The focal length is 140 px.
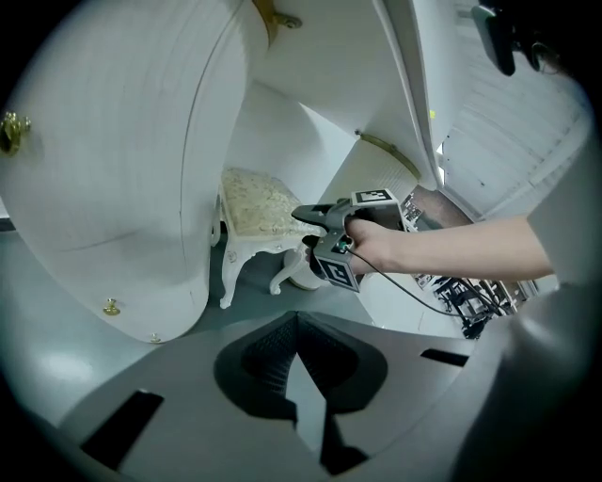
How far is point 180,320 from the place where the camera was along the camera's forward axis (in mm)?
278

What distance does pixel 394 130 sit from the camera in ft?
0.830

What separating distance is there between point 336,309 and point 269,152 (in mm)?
859

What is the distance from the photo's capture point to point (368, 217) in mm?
217

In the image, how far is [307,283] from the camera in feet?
2.316

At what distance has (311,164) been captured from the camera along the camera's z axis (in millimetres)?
672

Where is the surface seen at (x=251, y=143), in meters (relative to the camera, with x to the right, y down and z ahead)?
(-0.182, -0.391, 0.488)

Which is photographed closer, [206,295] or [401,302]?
[206,295]

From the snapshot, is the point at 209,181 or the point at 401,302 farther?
the point at 401,302

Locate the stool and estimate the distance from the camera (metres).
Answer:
[255,202], 0.332 metres

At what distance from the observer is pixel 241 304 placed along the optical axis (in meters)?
0.536

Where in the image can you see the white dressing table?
(104, 142)

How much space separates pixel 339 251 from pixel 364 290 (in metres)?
1.569

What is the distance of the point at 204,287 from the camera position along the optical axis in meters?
0.370

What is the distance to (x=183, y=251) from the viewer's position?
7.77 inches

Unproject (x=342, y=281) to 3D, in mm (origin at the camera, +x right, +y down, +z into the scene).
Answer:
(66, 59, 195)

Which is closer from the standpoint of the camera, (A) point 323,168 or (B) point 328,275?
(B) point 328,275

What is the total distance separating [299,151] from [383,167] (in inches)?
15.52

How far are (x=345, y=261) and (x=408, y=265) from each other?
0.105 metres
